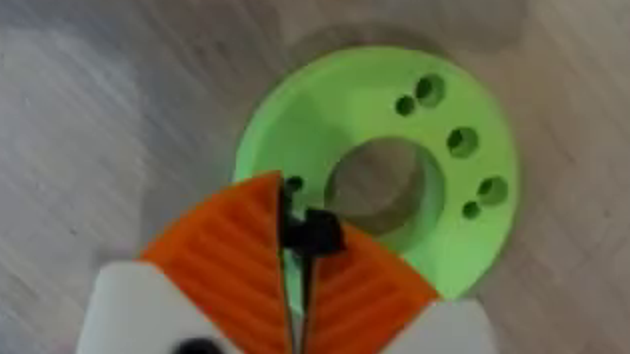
The distance from the camera to the tiny dark screw near x=313, y=235 is 17.8 centimetres.
The 3D distance between the tiny dark screw near x=313, y=235 and the round green disc near x=439, y=145 comes to 6.2 centimetres.
Behind the point at x=183, y=181, at a greater camera distance, sits the point at x=573, y=229, by 3.4 centimetres.
By my estimate, the round green disc near x=439, y=145 is 22.1 centimetres from the camera.
Looking through the camera, the point at x=159, y=179 is about 22.3 centimetres away.
The point at x=159, y=179 lies at a distance from the point at x=269, y=95 of about 4.3 centimetres.
